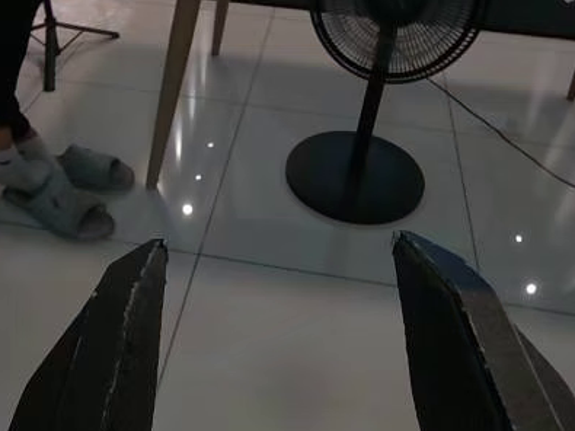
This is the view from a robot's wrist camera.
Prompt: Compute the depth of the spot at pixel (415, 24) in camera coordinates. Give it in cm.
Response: 107.5 centimeters from the camera.

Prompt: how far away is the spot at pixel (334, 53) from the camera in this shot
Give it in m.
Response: Roughly 1.071 meters.

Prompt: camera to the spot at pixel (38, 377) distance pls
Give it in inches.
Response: Looks like 3.2 inches.

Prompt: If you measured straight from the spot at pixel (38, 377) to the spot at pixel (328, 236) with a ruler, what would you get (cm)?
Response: I get 111.1 centimeters.

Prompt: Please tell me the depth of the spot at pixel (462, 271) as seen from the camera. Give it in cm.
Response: I'd say 9.5 centimeters.

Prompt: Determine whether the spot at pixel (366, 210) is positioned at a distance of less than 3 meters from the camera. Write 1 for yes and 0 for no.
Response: 1

